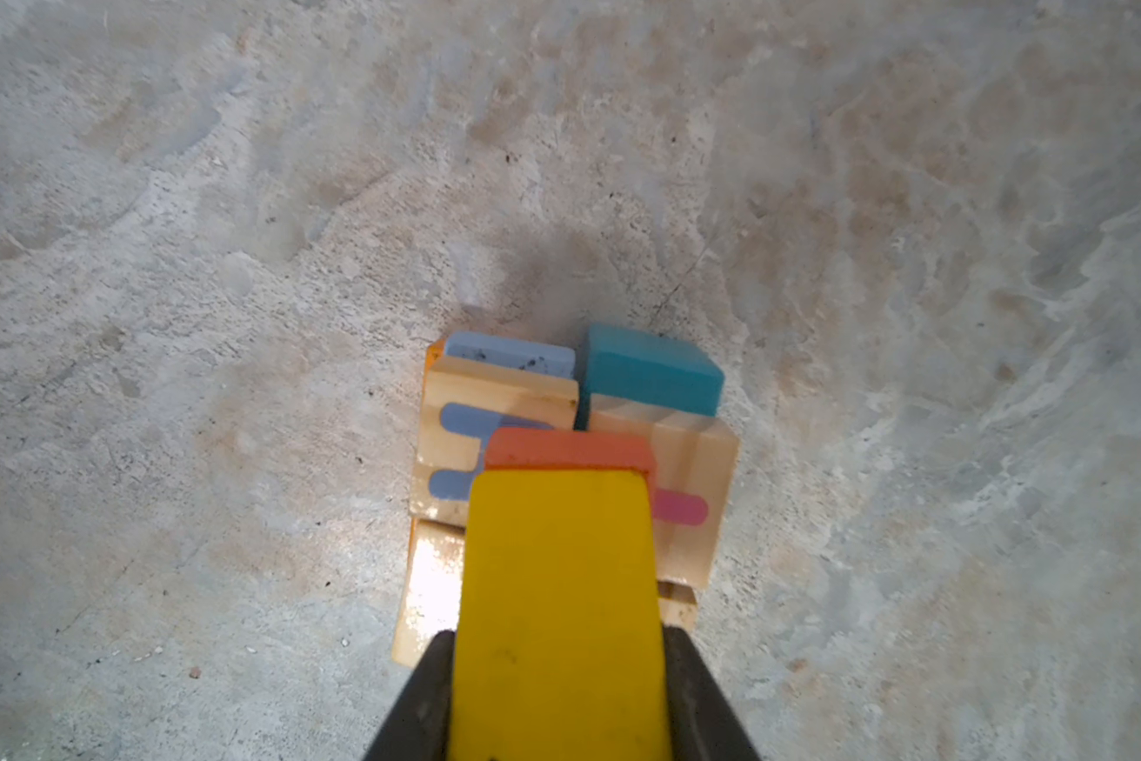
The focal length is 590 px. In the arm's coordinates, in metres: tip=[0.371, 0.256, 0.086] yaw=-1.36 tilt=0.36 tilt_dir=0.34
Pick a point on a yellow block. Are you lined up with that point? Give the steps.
Yellow block: pixel (561, 699)
Spot straight below the gripper: (549, 666)
Gap right in the image ≈ 0.003 m
Gap up in the image ≈ 0.005 m (measured in the arm's xy plane; from this camera angle, the point appears below the landing spot)
Image right, in the arm's axes = (cos(yaw), sin(yaw)) = (cos(-1.36), sin(-1.36)) = (0.209, -0.978)
Image up, in the arm's axes = (-sin(yaw), cos(yaw)) = (0.978, 0.209)
Move = gap right * image right + gap up * image up = 0.003 * (0.209, -0.978) + 0.005 * (0.978, 0.209) = (0.006, -0.002) m
Target = tip + move = (0.371, 0.256) + (0.006, -0.002) = (0.377, 0.254) m
Distance to move = sqrt(0.006^2 + (-0.002)^2) = 0.006 m
Lined up (within 0.02 m)? 0.006 < 0.02, so yes
